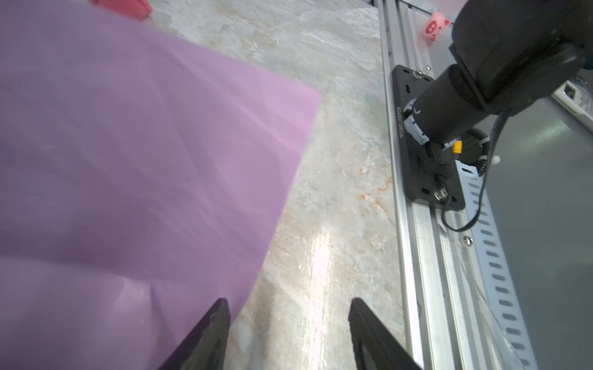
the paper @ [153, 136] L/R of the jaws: left
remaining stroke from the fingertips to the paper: 110 mm
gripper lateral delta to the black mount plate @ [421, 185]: 137 mm right
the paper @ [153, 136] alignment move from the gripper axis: 116 mm left, then 46 mm up
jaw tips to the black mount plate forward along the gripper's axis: 136 mm
